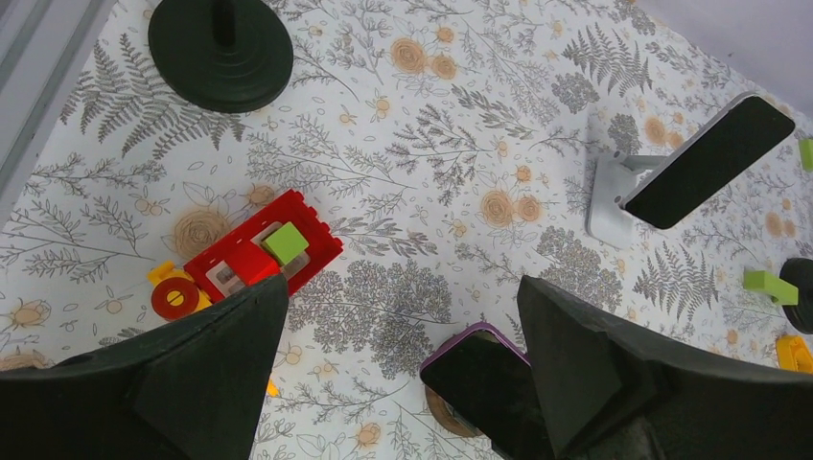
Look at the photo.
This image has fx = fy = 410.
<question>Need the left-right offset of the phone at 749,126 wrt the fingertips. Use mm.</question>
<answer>right: 308</answer>
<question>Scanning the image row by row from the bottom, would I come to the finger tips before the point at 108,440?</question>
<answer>no</answer>
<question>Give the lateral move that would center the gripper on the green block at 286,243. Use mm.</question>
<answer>left: 92</answer>
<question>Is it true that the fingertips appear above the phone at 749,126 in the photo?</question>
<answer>no</answer>
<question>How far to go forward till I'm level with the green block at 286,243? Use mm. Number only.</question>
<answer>117</answer>
